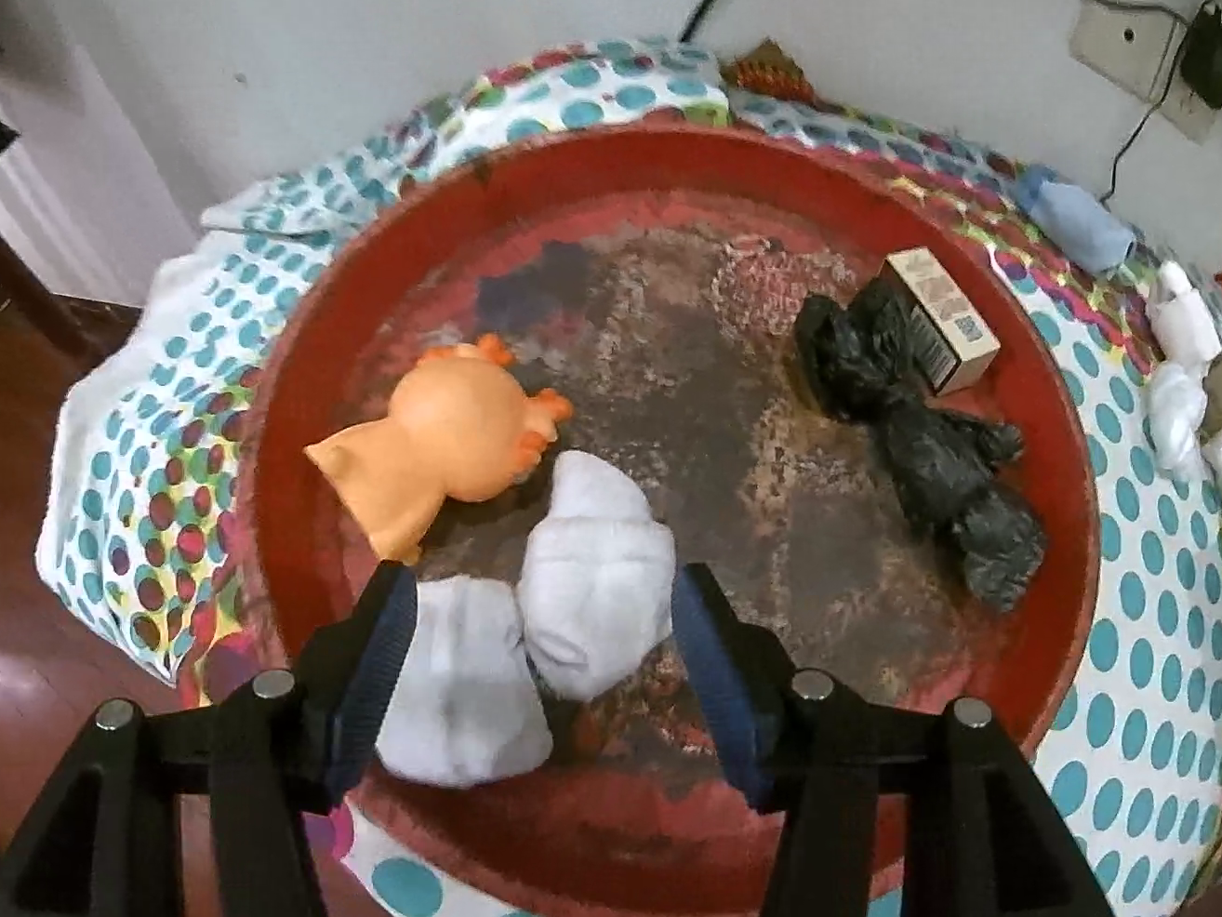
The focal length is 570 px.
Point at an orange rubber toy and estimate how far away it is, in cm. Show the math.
Pixel: (450, 442)
Endpoints: (347, 511), (519, 385)
Apparent span = sqrt((519 - 347)**2 + (511 - 385)**2) = 213 px
Real span ~ 6.7 cm
Distance = focal length * real span / apparent span = 570 * 6.7 / 213 = 17.9 cm
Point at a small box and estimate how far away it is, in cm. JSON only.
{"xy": [942, 322], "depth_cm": 19.4}
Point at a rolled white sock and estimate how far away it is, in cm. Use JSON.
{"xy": [593, 571], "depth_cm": 14.9}
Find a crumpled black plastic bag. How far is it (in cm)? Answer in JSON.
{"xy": [924, 448], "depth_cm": 17.0}
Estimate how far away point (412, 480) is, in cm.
16.8
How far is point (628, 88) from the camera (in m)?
0.302
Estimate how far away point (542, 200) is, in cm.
27.0
